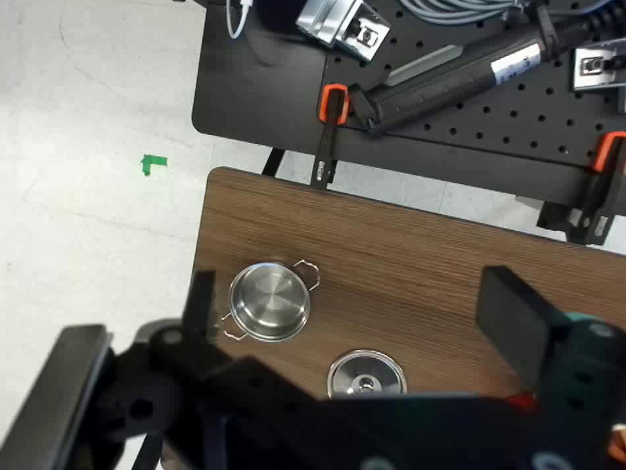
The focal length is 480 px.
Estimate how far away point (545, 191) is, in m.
0.514
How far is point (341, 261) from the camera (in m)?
0.590
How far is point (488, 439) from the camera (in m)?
0.084
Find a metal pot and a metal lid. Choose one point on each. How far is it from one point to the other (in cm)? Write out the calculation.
Metal pot: at (270, 291), depth ≈ 61.7 cm
Metal lid: at (366, 372), depth ≈ 61.0 cm
Offset in the image plane ≈ 15.8 cm
Depth offset = 61.7 − 61.0 = 0.7 cm
Total distance = √(offset in the image plane² + depth offset²) = √(15.8² + 0.7²) = 15.8 cm
